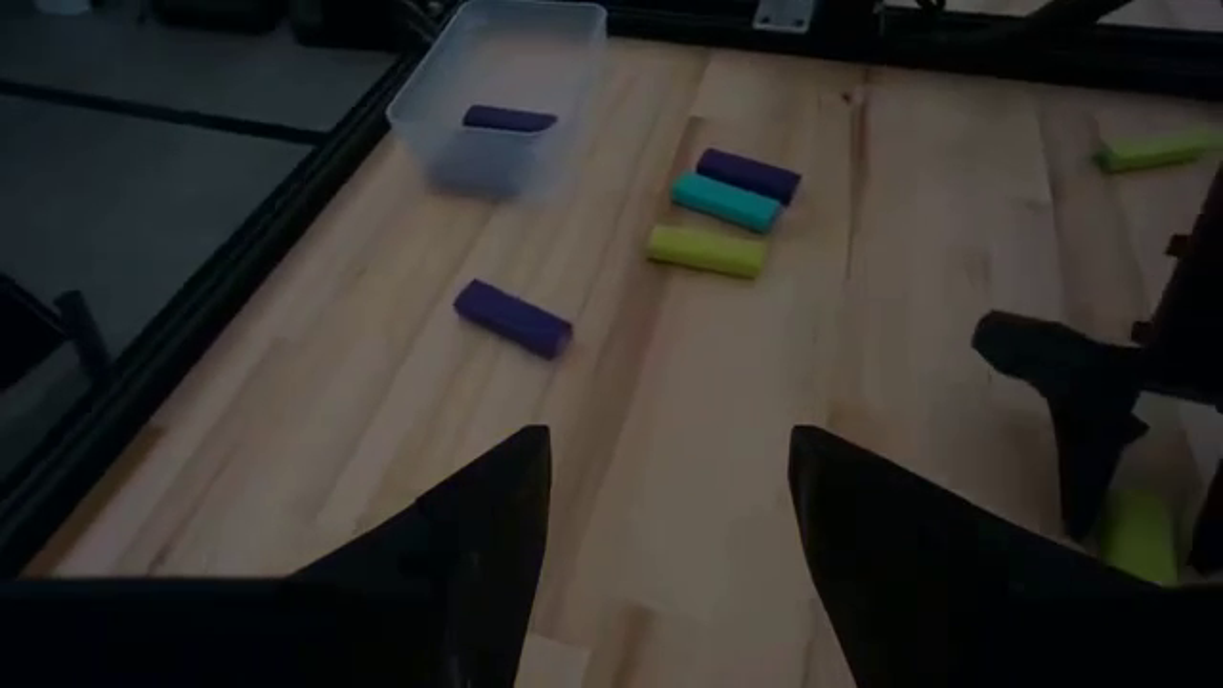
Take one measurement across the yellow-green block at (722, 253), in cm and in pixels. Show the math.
Physical size ≈ 7.6 cm
Endpoints: (651, 241), (763, 261)
Size in pixels = √((763 - 651)² + (261 - 241)²) = 114 px
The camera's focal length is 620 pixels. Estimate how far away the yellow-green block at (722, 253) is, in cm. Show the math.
Depth = focal length × physical size / size in pixels = 620 × 7.6 / 114 = 41.3 cm
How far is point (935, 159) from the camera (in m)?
0.48
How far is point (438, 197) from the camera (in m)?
0.47
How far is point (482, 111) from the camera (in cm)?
50.4
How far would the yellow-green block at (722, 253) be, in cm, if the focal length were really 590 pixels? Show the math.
Depth = focal length × physical size / size in pixels = 590 × 7.6 / 114 = 39.3 cm
